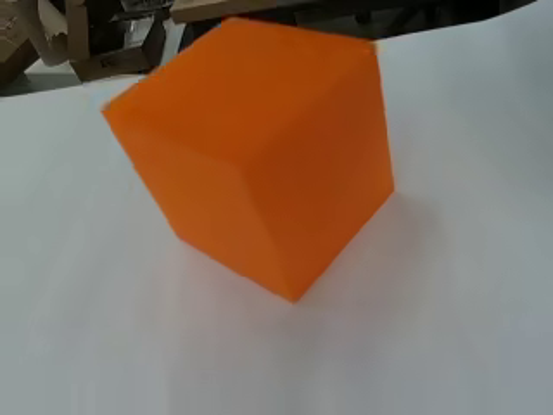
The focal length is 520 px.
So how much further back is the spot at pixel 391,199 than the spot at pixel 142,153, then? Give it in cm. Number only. 2.4
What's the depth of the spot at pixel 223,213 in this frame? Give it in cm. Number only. 12.4
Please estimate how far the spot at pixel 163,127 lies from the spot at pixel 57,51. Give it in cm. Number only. 148.8
